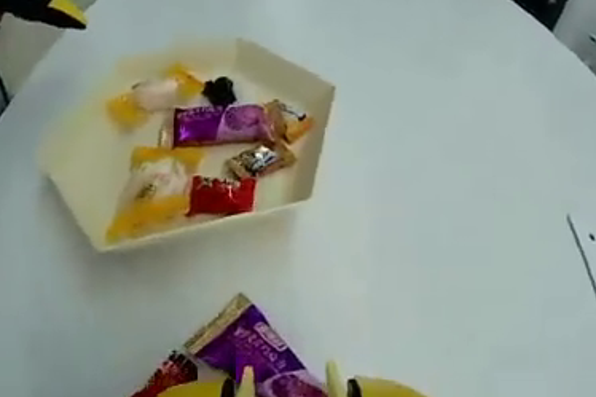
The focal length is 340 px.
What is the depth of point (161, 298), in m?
0.175
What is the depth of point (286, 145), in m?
0.235
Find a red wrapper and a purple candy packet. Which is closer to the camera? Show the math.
Red wrapper: at (212, 196), depth ≈ 19.2 cm
Purple candy packet: at (238, 341), depth ≈ 15.7 cm
Depths: 15.7 < 19.2
Closer to the camera: purple candy packet
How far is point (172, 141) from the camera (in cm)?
21.6
